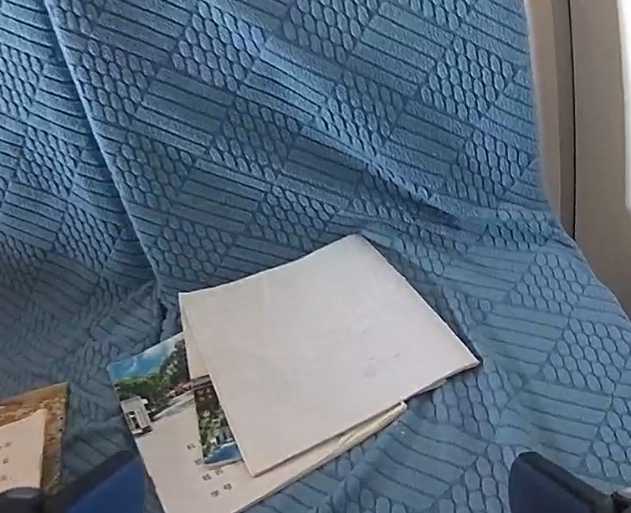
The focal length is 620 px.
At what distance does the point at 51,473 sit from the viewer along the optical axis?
38.6cm

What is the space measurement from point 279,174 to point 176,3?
0.159 metres

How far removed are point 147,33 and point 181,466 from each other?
12.36 inches

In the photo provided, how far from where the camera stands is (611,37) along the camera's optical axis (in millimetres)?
479

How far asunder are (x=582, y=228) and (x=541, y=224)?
0.194 m

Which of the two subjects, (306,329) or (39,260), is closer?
(306,329)

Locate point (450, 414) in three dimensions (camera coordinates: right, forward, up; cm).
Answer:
(8.6, 38.0, -10.0)

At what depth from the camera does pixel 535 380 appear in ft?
1.265

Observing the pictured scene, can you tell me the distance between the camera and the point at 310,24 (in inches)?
17.20

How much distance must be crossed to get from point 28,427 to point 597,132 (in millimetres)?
569

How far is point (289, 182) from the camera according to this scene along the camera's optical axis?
504 mm

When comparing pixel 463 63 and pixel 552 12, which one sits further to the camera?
pixel 552 12

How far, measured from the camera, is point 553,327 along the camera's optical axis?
1.384ft

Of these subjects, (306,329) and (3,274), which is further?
(3,274)

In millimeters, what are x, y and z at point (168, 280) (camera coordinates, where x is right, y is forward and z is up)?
(-130, 542, -20)

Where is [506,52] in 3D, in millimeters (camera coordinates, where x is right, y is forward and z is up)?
(143, 438, 157)

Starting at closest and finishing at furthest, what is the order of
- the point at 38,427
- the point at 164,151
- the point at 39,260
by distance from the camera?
the point at 38,427
the point at 164,151
the point at 39,260

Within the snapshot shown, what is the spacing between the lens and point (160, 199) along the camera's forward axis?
0.501 metres

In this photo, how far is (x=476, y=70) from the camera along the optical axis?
1.474 feet

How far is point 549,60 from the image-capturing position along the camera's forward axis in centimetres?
58.2

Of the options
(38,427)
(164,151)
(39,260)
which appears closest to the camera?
(38,427)

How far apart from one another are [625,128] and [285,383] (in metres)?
0.370

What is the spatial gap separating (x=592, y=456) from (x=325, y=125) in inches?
12.18
